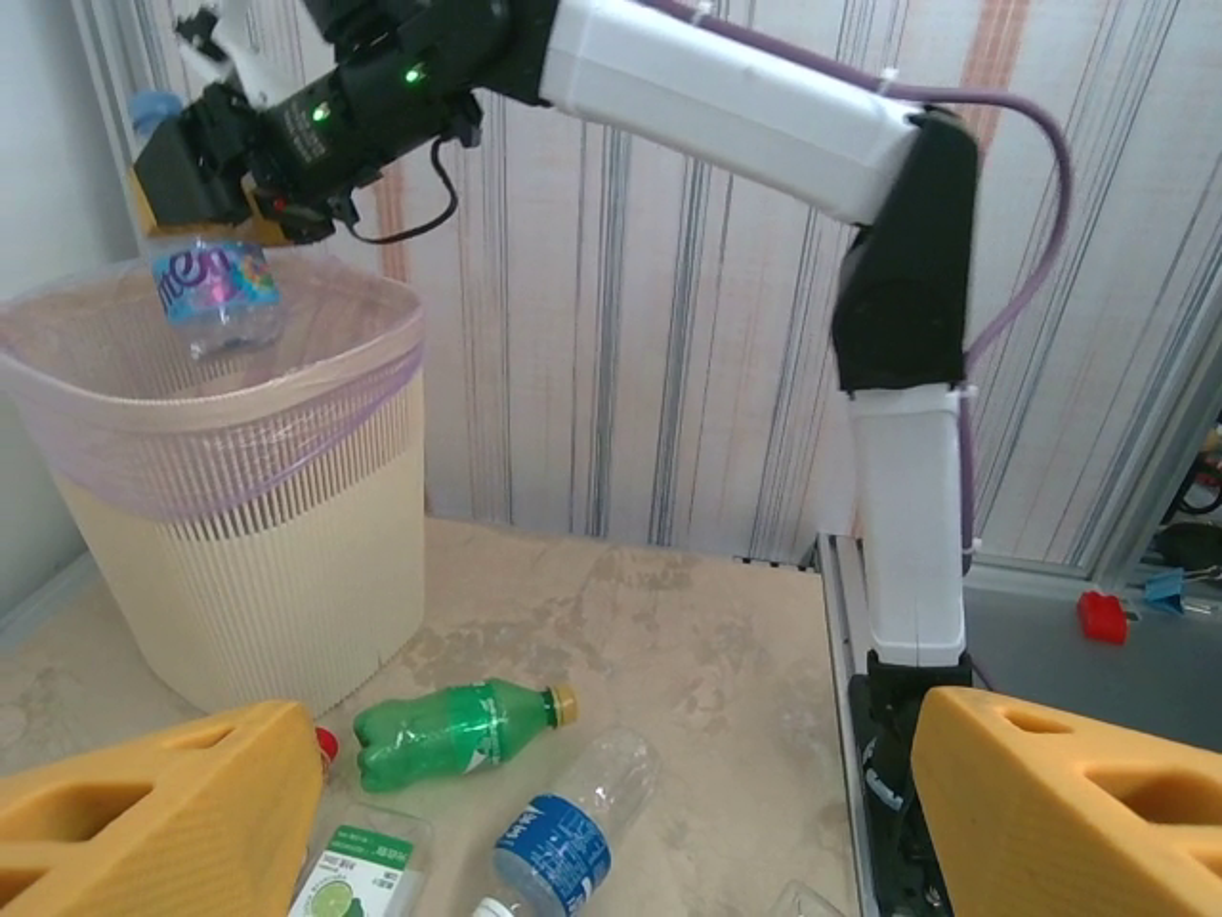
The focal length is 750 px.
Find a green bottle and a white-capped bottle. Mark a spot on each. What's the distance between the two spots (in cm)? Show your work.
Green bottle: at (455, 730), depth ≈ 52.4 cm
White-capped bottle: at (554, 854), depth ≈ 43.9 cm
Offset across the image ≈ 8.7 cm
Depth offset = 52.4 − 43.9 = 8.5 cm
Distance = √(offset across the image² + depth offset²) = √(8.7² + 8.5²) = 12.2 cm
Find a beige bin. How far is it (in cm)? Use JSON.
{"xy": [243, 491], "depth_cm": 45.0}
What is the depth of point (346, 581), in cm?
54.9
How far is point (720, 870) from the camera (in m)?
0.50
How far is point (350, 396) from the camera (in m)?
0.48
